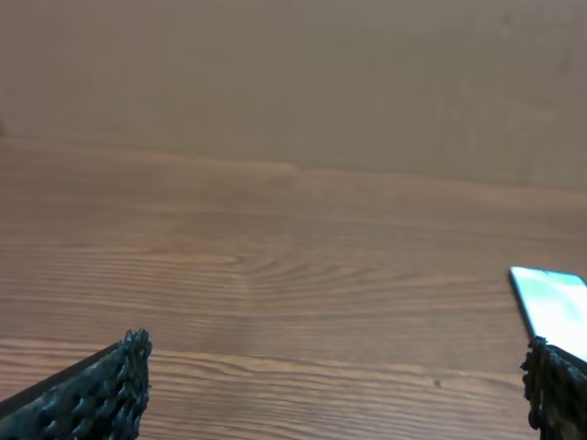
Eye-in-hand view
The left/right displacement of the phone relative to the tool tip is 20.3 cm right.
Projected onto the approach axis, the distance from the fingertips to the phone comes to 21.4 cm.
